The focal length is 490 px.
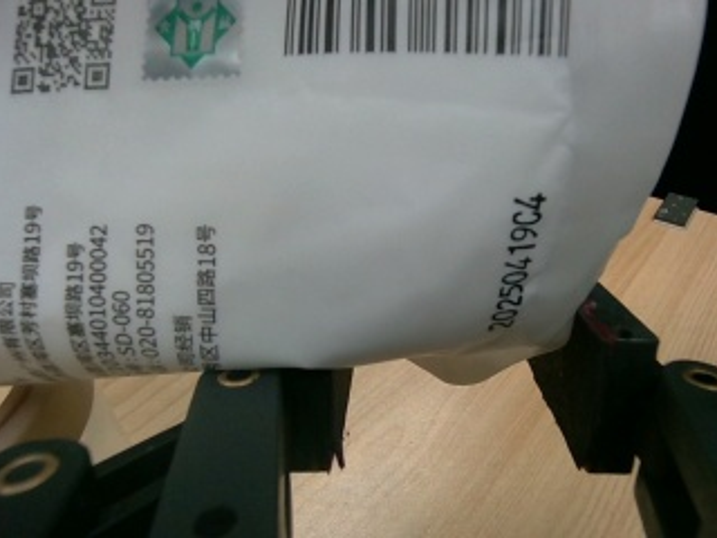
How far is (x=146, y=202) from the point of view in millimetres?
60

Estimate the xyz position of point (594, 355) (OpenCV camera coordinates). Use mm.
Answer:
(35, 13, 69)

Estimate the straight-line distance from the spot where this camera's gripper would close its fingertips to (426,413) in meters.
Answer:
0.108

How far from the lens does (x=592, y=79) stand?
0.177ft

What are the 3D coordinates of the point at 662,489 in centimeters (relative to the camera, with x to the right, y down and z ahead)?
(4.3, 3.1, 6.5)

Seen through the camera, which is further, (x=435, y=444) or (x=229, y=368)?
(x=435, y=444)

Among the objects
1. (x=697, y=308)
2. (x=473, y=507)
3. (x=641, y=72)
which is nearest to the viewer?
(x=641, y=72)

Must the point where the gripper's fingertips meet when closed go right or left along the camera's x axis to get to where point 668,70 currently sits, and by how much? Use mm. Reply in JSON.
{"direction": "right", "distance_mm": 18}

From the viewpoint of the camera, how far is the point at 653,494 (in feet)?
0.217

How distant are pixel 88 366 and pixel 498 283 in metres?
0.054

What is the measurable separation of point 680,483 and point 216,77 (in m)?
0.079

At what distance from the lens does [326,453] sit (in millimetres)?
74

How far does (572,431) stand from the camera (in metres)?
0.078

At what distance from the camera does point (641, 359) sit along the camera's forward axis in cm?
6.7

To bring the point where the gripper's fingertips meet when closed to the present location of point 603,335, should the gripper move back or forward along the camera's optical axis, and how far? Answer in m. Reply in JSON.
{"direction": "back", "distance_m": 0.044}

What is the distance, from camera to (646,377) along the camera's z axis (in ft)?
0.222

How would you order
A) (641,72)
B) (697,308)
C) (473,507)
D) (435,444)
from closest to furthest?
1. (641,72)
2. (473,507)
3. (435,444)
4. (697,308)

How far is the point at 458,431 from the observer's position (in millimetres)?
197

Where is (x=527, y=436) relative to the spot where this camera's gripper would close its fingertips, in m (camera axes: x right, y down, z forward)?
(0.051, 0.061, 0.081)

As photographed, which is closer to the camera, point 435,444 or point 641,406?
point 641,406

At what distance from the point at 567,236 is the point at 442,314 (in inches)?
0.74

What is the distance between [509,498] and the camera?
17.3cm

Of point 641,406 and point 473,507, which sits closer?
point 641,406

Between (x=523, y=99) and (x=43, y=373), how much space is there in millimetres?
70

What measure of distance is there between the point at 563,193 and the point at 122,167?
5.3 centimetres

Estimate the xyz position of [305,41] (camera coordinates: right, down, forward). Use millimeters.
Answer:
(-6, -27, 58)
